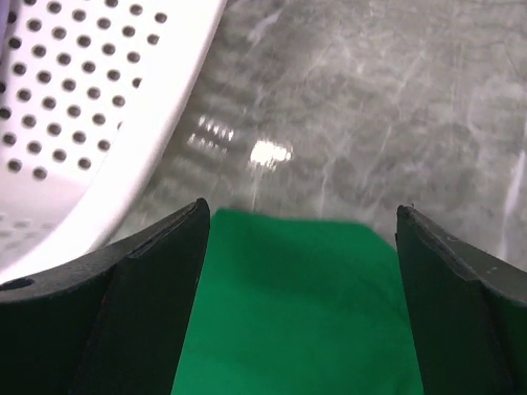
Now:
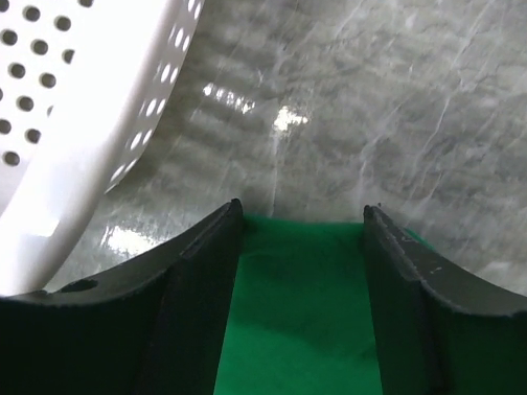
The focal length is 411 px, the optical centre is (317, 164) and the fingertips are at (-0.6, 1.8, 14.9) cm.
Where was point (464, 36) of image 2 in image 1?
[402, 79]
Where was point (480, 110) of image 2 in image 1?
[415, 136]
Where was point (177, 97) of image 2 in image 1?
[180, 124]
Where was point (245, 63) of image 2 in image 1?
[232, 98]
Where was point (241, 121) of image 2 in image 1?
[228, 144]
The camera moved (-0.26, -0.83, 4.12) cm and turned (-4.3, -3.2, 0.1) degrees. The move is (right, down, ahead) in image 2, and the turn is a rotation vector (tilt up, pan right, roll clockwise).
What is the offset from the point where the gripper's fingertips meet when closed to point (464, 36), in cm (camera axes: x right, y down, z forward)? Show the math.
Same point in image 1: (402, 79)
Lens distortion: small
With the camera's turn undone = (402, 79) rotated by (4.3, 3.2, -0.1) degrees = (428, 45)
Shift in x = 428 - 464 = -36 px
Pixels from centre = 428 - 317 = 111 px
Depth = (focal length × move right - pixels from centre × move ahead) / shift = (411 × (-0.26) - 111 × 4.12) / (-36) = (-106.86 - 457.32) / (-36) = -564.18 / (-36) = 15.7 cm
Right of the camera = (x - centre x) × depth / focal length = (464 - 317) × 15.7 / 411 = 5.6 cm
Down from the camera = (y - centre y) × depth / focal length = (36 - 164) × 15.7 / 411 = -4.9 cm
Offset = (right, down, depth) - fingertips = (5.6, -4.9, 15.7) - (-0.6, 1.8, 14.9) = (6.2, -6.7, 0.8) cm
Between the fingers? no
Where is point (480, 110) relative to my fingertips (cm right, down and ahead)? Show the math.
Same point in image 1: (415, 136)
Lens distortion: small
With the camera's turn undone = (415, 136) rotated by (4.3, 3.2, -0.1) degrees = (440, 104)
Shift in x = 440 - 480 = -40 px
Pixels from centre = 440 - 317 = 123 px
Depth = (focal length × move right - pixels from centre × move ahead) / shift = (411 × (-0.26) - 123 × 4.12) / (-40) = (-106.86 - 506.76) / (-40) = -613.62 / (-40) = 15.3 cm
Right of the camera = (x - centre x) × depth / focal length = (480 - 317) × 15.3 / 411 = 6.1 cm
Down from the camera = (y - centre y) × depth / focal length = (110 - 164) × 15.3 / 411 = -2.0 cm
Offset = (right, down, depth) - fingertips = (6.1, -2.0, 15.3) - (-0.6, 1.8, 14.9) = (6.7, -3.8, 0.4) cm
Between the fingers? no
